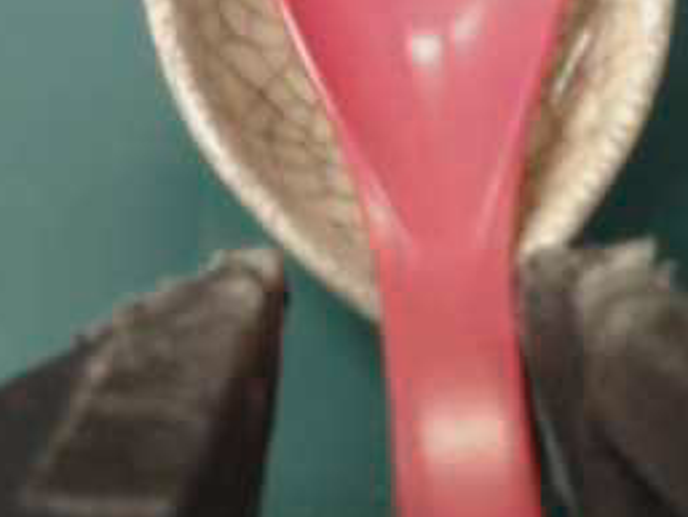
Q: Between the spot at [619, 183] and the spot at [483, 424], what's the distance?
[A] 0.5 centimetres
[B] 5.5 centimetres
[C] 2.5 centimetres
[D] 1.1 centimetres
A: B
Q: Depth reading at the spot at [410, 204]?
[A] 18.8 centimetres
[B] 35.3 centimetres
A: A
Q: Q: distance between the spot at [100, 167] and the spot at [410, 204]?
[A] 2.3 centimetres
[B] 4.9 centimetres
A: B
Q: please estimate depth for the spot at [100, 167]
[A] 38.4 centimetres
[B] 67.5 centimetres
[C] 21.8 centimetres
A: C
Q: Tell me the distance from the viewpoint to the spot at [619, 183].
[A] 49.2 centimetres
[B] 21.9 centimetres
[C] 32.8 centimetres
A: B
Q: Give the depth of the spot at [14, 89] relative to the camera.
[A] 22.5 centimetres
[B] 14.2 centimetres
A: A
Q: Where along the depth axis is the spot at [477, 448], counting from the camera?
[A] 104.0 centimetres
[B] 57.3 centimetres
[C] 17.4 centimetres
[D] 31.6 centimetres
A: C
